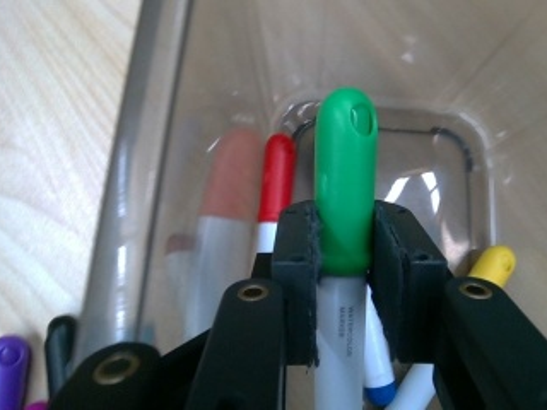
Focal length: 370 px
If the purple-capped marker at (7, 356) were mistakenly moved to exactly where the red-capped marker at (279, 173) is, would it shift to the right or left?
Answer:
right
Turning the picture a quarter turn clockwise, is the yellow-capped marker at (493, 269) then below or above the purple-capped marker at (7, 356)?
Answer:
below
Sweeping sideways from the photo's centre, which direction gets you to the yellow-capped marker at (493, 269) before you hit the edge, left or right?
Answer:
right
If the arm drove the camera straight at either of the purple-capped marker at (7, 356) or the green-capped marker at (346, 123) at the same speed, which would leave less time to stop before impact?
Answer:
the green-capped marker
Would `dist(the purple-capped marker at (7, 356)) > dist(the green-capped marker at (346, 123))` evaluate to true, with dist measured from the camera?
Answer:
yes
